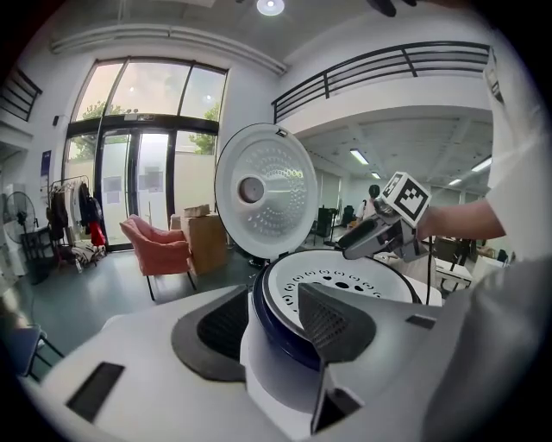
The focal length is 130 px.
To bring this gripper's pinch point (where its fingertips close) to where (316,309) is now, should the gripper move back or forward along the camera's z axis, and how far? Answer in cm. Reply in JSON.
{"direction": "back", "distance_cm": 3.6}

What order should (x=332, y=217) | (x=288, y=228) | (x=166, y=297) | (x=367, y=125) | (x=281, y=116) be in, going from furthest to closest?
(x=332, y=217) > (x=281, y=116) > (x=367, y=125) > (x=166, y=297) > (x=288, y=228)

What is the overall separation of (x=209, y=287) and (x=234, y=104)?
10.523 feet

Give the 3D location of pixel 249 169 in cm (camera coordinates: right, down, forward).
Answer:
(-4.2, -9.4, 22.4)

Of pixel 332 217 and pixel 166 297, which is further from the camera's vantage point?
pixel 332 217

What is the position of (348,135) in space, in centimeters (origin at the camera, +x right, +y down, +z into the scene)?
(148.7, -168.8, 208.7)

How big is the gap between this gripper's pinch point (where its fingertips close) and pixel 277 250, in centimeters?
15.2

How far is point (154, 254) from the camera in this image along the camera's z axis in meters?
0.913

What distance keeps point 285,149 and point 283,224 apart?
15.9cm

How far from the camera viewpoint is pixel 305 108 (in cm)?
175.2

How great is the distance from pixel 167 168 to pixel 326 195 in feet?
14.398

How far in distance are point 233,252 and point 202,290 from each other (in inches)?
38.37

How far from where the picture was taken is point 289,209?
286 mm

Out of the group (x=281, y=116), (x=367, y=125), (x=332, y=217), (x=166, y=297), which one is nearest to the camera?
(x=166, y=297)

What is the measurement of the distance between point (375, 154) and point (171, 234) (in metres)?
4.366

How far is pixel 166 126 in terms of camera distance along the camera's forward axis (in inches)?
62.44

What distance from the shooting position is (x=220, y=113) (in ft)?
6.761

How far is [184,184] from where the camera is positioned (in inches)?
81.58

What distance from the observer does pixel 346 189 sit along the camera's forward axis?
4.540 metres

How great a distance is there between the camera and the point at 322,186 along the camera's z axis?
13.199ft

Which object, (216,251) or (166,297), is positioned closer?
(166,297)

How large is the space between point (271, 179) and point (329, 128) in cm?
220.2

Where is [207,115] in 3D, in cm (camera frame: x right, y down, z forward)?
(-128.7, -210.0, 198.6)

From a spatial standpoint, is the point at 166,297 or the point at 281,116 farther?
the point at 281,116

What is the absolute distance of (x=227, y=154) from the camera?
18.8cm

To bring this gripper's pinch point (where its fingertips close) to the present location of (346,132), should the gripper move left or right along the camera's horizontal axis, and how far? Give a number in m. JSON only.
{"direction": "right", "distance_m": 1.380}

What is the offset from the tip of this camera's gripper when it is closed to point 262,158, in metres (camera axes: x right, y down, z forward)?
(-0.027, -0.173, 0.122)
